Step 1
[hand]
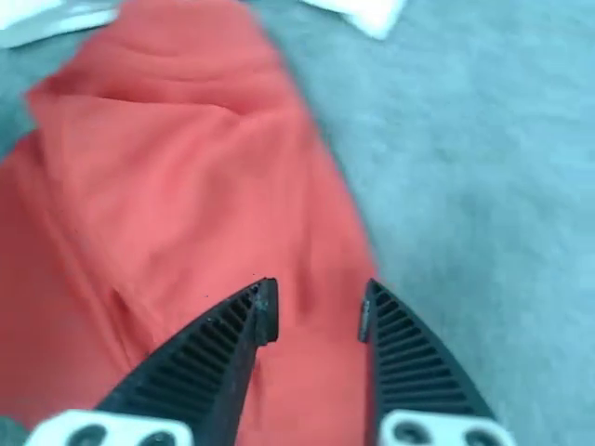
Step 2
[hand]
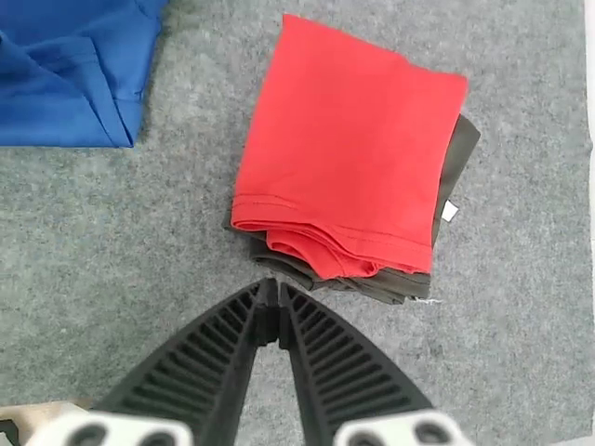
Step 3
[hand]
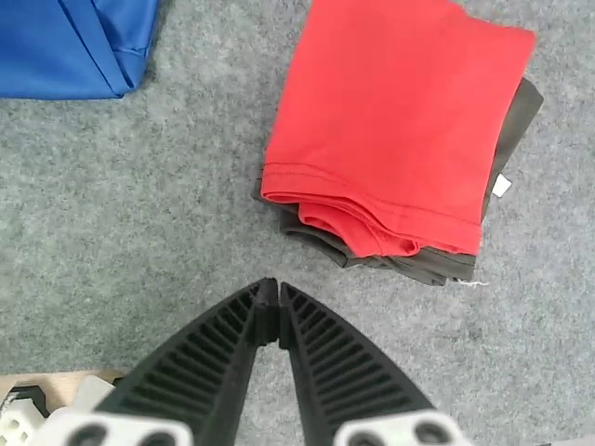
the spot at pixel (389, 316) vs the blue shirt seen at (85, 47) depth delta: 85 millimetres
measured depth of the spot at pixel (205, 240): 270 millimetres
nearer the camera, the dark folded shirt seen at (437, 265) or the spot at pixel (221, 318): the spot at pixel (221, 318)
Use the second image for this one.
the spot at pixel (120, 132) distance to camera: 260 millimetres
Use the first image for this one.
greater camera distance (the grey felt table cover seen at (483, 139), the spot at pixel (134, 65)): the grey felt table cover seen at (483, 139)
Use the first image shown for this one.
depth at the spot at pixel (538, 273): 225 millimetres
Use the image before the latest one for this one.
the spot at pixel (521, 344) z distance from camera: 397 millimetres
